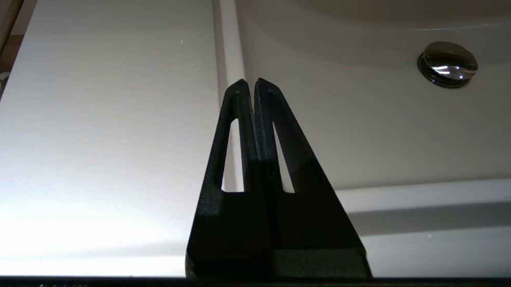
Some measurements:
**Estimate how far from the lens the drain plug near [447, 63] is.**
approx. 454 millimetres

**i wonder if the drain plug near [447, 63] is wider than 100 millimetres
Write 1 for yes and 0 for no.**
0

